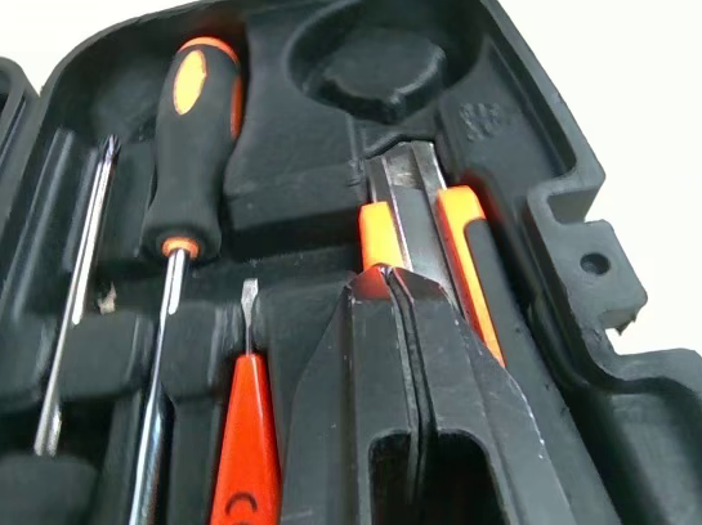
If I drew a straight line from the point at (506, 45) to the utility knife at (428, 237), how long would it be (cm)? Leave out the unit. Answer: 6.1
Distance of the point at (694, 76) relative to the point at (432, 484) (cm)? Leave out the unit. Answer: 16.5
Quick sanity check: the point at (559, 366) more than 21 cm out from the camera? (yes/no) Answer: No
